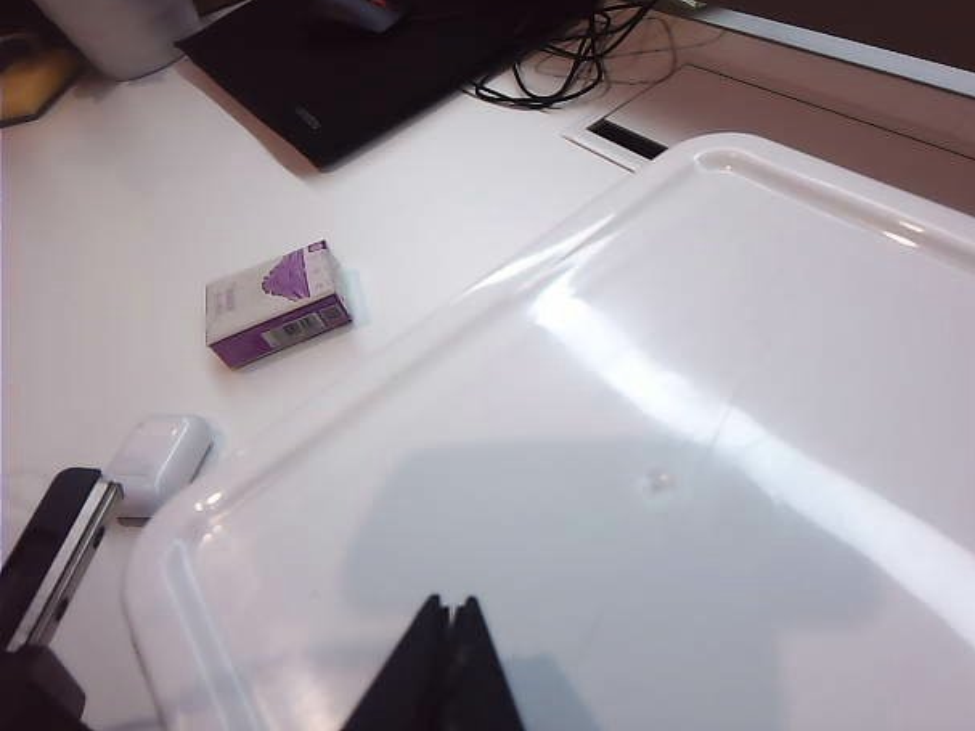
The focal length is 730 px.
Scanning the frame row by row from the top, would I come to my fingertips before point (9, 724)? Yes.
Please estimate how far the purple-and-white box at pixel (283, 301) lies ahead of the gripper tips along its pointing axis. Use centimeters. 29.1 centimeters more.
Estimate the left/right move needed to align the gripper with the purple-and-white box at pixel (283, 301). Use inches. That's 5.1 inches left.
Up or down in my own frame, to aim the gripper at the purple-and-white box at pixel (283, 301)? Move down.
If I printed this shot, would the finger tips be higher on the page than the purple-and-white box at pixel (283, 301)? No.
